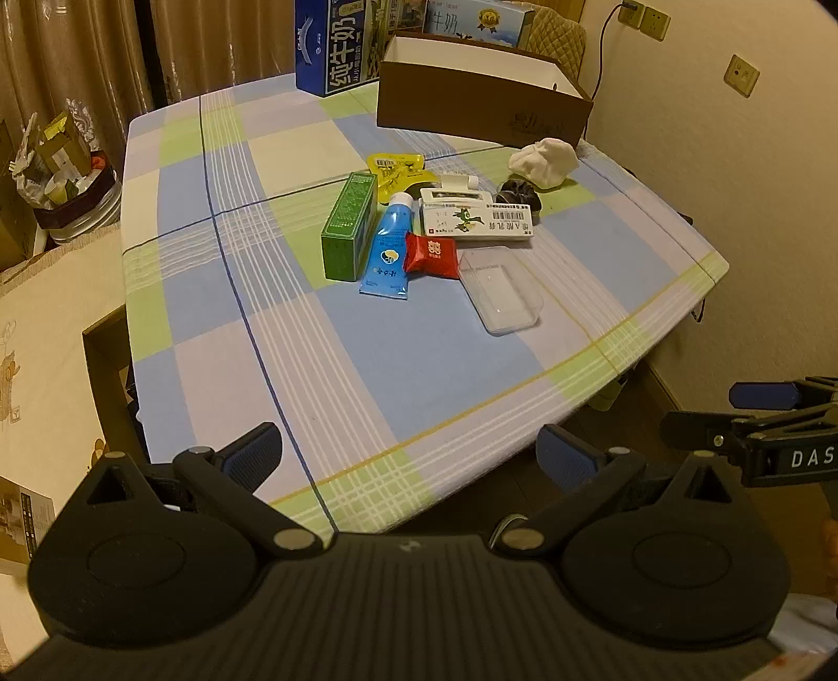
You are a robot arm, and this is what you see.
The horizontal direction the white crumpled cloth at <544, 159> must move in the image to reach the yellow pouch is left.
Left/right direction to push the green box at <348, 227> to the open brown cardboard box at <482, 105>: right.
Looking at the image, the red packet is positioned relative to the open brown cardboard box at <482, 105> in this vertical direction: down.
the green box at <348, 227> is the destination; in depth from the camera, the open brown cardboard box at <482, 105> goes closer
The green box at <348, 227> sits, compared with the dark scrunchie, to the left in the photo.
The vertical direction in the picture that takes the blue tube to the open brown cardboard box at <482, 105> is up.
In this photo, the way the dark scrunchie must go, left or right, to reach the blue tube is left.
